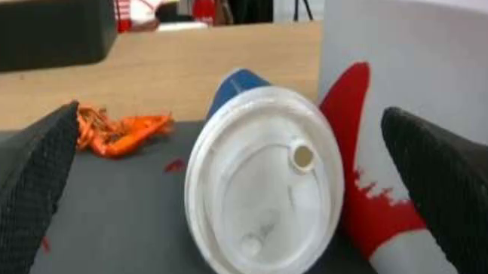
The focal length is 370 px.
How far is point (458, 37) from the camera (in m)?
0.129
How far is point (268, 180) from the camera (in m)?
0.208
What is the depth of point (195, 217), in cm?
21.2
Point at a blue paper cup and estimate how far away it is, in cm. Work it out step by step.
Location: (261, 184)
Endpoints: (190, 156), (339, 219)
Apparent span = √((339 − 190)² + (219 − 156)²) = 162 px
True span ≈ 8.9 cm
Depth = focal length × true span ÷ apparent span = 370 × 8.9 ÷ 162 = 20.3 cm
